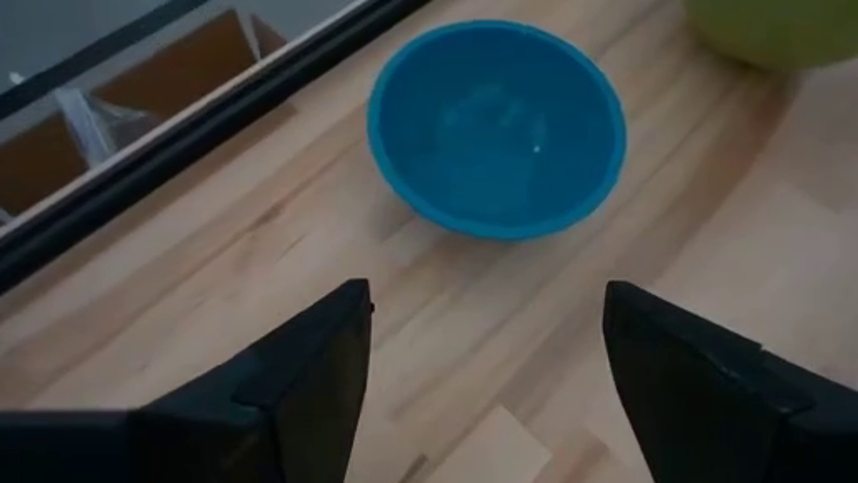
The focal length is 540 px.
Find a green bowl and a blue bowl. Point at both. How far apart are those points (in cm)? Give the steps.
Green bowl: at (797, 5), depth ≈ 34.0 cm
Blue bowl: at (497, 114), depth ≈ 37.0 cm
Gap across the image ≈ 19.9 cm
Depth gap = 37.0 - 34.0 = 3.0 cm
Total distance = √(gap across the image² + depth gap²) = √(19.9² + 3.0²) = 20.1 cm
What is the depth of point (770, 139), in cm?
41.2
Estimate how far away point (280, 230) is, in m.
0.354
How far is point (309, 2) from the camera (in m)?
1.576
